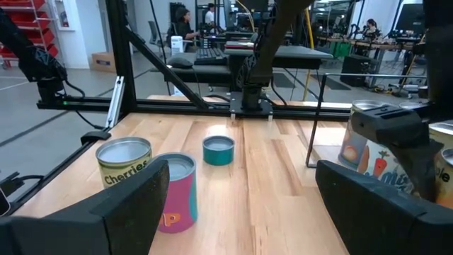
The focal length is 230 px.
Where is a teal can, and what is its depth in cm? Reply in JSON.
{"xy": [217, 150], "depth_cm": 43.2}
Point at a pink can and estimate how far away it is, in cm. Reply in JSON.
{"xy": [174, 190], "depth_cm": 26.8}
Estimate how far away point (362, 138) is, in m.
0.337
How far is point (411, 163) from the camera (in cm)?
20.2
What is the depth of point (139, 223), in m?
0.077
